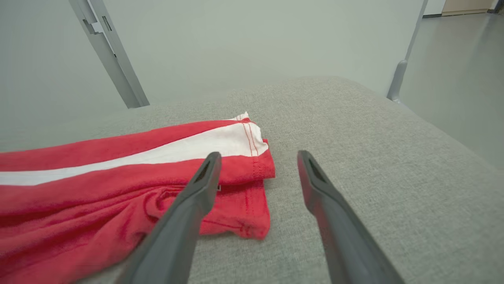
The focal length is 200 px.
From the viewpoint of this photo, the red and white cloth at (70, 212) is 14.0 centimetres away.
